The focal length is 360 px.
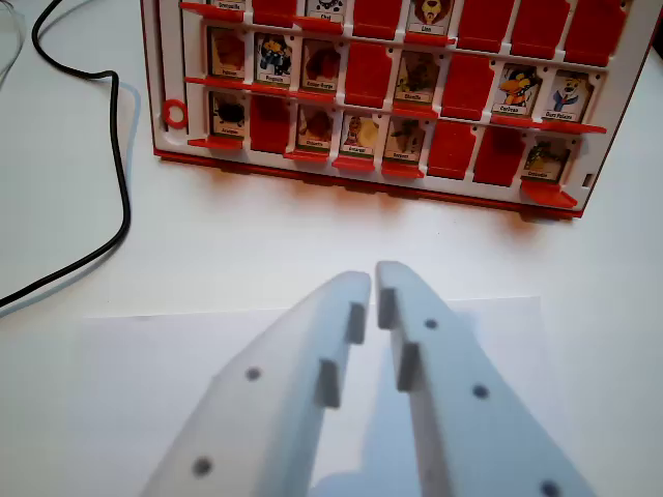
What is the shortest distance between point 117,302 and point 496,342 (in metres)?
0.229

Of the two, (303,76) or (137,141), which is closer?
(303,76)

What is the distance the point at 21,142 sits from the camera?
0.866 feet

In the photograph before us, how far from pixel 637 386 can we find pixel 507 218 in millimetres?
125

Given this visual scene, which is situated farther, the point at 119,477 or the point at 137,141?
the point at 137,141

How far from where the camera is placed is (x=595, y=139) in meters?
0.228

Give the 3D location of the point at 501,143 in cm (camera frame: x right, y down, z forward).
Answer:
(11.0, -6.3, 23.8)

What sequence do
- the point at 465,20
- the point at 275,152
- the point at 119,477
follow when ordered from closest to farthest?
the point at 119,477
the point at 465,20
the point at 275,152

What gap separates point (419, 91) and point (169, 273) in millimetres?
196

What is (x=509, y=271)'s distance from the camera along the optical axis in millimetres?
241

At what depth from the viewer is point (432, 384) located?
2.50 inches

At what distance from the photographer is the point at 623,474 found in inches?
7.21

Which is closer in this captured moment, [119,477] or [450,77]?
[119,477]

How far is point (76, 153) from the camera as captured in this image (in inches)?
10.35

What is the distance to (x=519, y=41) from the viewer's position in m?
0.209

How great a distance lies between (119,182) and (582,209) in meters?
0.323

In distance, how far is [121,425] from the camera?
0.184 metres

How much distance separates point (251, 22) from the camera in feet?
0.715

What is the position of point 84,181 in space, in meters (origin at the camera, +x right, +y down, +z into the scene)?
(-0.176, -0.040, 0.252)

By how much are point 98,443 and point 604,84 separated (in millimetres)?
343

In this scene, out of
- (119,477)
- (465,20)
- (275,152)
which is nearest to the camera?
(119,477)

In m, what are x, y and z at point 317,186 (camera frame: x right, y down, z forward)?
(-0.013, -0.039, 0.268)

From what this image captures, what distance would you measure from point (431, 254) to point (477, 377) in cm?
18.6
